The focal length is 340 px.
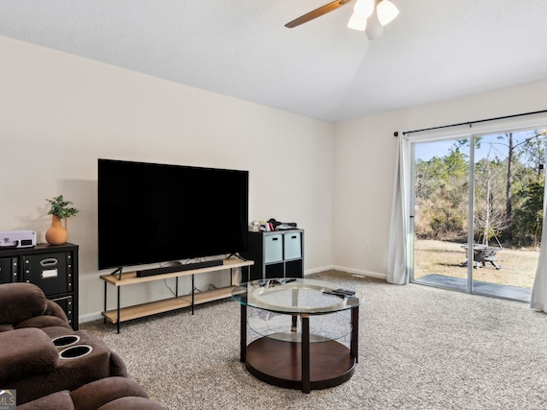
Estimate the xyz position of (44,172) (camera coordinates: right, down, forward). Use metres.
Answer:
(-1.97, -0.28, 2.84)

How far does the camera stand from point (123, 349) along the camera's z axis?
252cm

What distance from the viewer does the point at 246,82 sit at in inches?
151

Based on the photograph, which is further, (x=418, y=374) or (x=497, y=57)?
(x=497, y=57)

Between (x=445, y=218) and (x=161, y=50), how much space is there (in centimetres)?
398

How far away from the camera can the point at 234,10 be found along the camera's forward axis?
270 cm

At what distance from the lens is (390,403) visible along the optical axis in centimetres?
190

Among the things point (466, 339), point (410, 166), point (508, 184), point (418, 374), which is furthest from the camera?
point (410, 166)

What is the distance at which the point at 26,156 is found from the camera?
108 inches

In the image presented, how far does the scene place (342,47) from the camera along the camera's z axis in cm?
339

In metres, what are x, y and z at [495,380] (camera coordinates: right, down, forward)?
(1.40, 1.11, 2.18)

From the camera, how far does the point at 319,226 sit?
5.47 meters

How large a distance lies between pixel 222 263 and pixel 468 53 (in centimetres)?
324

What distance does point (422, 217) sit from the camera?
479cm

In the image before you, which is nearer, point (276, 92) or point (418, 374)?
point (418, 374)

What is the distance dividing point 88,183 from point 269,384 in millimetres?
2368

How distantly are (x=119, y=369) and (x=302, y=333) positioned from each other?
1069 mm

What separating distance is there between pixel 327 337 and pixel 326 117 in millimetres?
3697

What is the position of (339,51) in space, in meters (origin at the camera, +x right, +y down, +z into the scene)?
(0.67, -1.56, 3.45)

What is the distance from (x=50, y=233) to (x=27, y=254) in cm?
26

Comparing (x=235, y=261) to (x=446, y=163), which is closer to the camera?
(x=235, y=261)

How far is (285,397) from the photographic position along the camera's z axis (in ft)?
6.37

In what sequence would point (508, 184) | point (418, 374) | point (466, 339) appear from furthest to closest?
point (508, 184) → point (466, 339) → point (418, 374)
